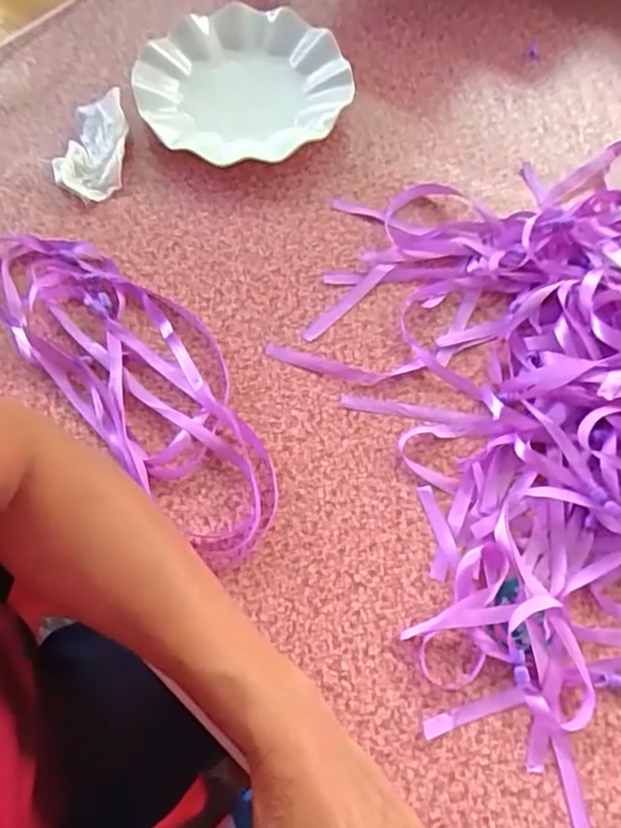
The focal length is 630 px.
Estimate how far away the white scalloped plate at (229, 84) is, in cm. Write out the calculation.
Endpoints: (131, 84), (355, 85)
True size ≈ 20.3 cm
Size in pixels = √((355 - 131)² + (85 - 84)²) = 224 px
Depth = focal length × true size / size in pixels = 630 × 20.3 / 224 = 57.1 cm
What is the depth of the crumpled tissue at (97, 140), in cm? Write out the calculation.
Endpoints: (112, 87), (97, 202)
True size ≈ 10.0 cm
Size in pixels = √((112 - 97)² + (202 - 87)²) = 116 px
Depth = focal length × true size / size in pixels = 630 × 10.0 / 116 = 54.3 cm
